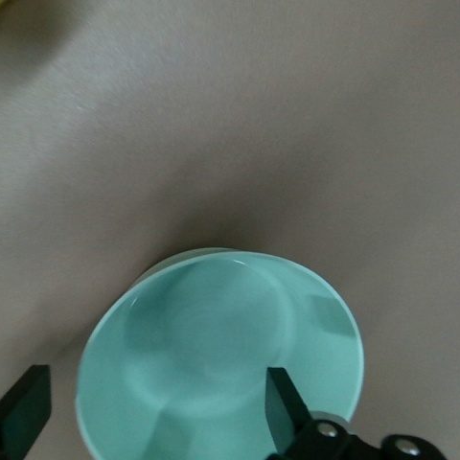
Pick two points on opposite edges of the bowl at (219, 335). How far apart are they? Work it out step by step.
Physical size ≈ 12.0 cm
Edges: (81, 354), (363, 354)
Size in pixels = 363 - 81 = 282 px
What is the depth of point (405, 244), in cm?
19.8
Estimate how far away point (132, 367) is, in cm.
18.7
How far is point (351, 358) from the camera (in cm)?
16.4
